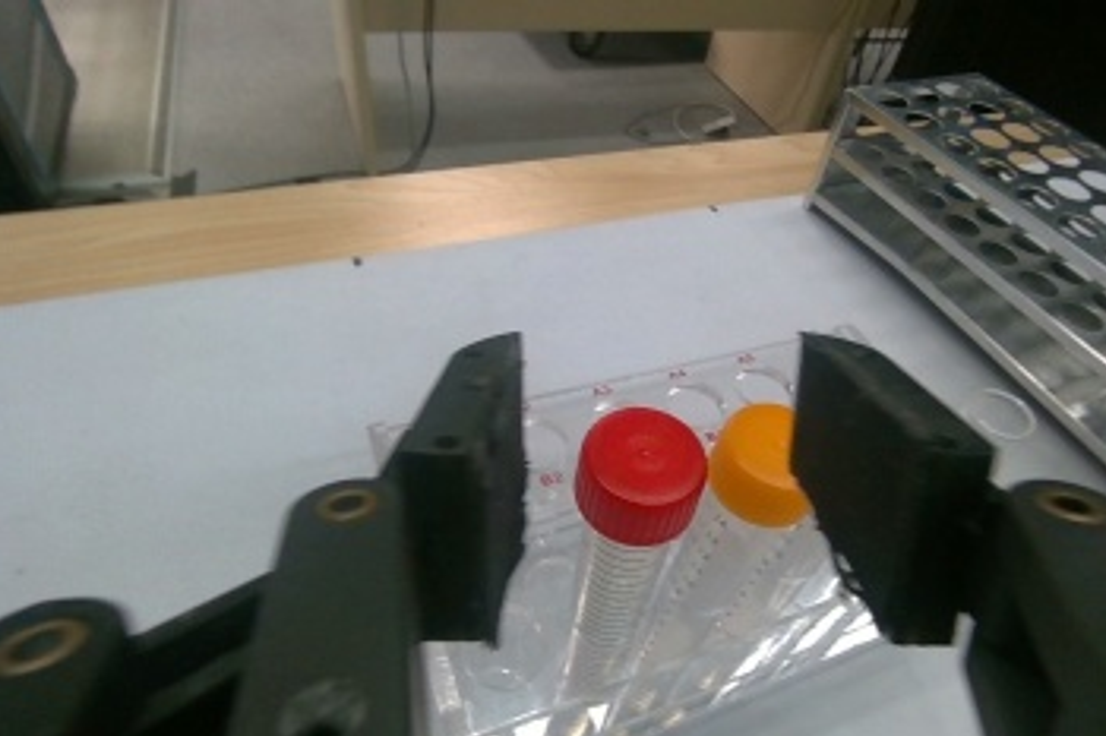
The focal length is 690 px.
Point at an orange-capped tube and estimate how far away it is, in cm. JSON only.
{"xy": [759, 465], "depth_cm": 11.6}
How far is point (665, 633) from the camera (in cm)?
15.0
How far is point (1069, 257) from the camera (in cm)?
27.9
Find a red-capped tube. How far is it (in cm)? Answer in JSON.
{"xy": [639, 475], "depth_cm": 10.6}
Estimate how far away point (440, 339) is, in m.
0.299
